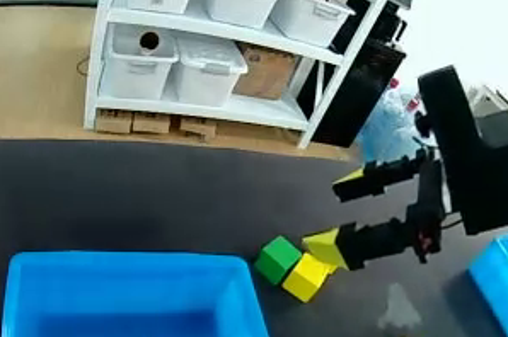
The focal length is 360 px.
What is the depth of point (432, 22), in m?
2.118
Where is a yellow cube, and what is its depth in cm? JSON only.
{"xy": [311, 273], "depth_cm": 33.8}
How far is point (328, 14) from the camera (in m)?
1.369
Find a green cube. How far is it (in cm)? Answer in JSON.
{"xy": [277, 257], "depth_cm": 33.6}
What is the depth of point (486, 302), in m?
0.469
